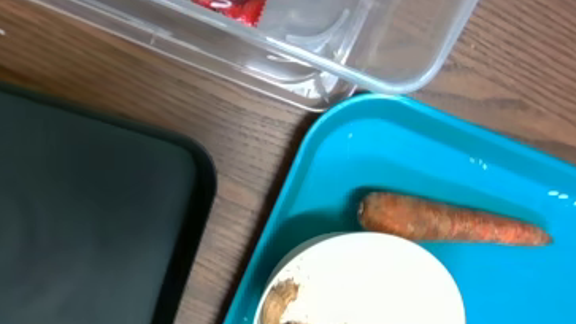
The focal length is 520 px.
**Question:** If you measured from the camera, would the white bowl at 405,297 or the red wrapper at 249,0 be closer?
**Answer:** The red wrapper.

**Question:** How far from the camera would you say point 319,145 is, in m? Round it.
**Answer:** 0.32 m.

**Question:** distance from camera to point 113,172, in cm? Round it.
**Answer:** 30 cm.

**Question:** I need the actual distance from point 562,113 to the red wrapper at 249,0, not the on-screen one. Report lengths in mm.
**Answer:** 210 mm.

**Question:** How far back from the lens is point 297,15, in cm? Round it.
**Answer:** 30 cm.

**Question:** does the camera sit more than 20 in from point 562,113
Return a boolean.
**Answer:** False

